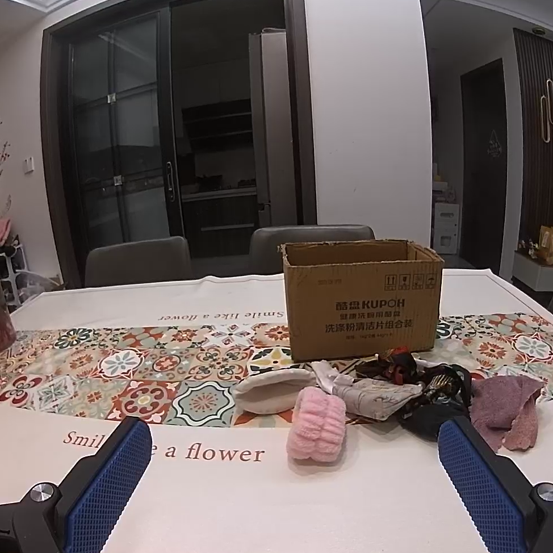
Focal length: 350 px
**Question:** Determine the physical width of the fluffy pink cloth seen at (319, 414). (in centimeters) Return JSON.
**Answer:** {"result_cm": 5.6}

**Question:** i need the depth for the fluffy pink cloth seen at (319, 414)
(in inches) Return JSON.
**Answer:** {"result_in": 13.5}

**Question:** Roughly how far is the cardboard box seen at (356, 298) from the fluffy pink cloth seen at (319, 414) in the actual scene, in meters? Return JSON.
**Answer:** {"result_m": 0.200}

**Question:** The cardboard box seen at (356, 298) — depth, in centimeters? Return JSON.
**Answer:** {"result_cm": 48.6}

